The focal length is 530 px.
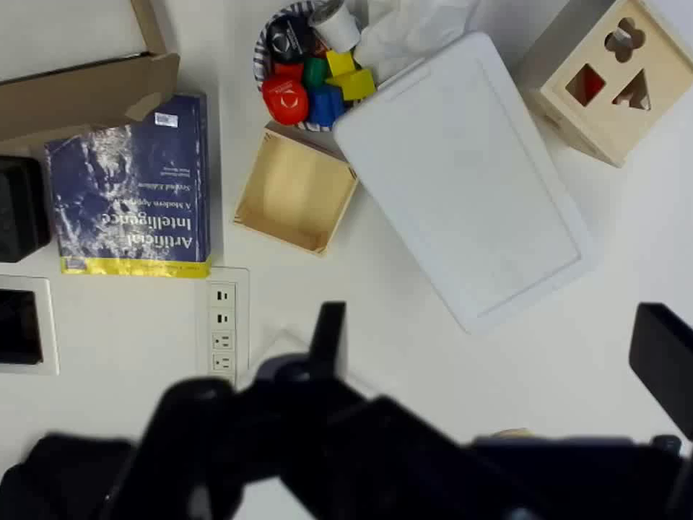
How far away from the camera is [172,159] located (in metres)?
0.692

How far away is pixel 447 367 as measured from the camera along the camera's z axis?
0.868 m

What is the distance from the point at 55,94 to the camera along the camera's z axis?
0.640 meters

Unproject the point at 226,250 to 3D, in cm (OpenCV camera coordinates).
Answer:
(-17.3, -1.4, 78.5)

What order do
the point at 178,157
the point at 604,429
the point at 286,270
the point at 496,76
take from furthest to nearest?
the point at 604,429, the point at 286,270, the point at 178,157, the point at 496,76

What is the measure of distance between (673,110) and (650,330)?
722 millimetres

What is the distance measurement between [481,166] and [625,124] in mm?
178

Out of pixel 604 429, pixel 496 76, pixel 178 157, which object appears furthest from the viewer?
pixel 604 429

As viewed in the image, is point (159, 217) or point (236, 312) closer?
point (159, 217)

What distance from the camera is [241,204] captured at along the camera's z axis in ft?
2.341

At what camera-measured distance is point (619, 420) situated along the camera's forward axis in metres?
0.915

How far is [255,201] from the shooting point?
0.751 m

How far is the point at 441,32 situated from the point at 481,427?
0.645 m

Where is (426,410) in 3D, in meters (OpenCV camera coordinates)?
(0.137, 0.259, 0.899)

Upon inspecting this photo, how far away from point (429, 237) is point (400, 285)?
6.68 inches

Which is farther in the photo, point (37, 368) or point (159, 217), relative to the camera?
point (37, 368)

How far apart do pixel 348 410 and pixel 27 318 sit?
0.866 metres

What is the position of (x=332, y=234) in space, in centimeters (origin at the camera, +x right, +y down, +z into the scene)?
(-1.8, -3.5, 73.0)

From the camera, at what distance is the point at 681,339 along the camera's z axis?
0.424ft

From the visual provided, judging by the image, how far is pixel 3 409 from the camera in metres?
0.879

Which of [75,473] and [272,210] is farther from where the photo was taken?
[75,473]

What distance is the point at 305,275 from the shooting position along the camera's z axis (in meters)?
0.802

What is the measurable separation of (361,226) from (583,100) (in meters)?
0.338
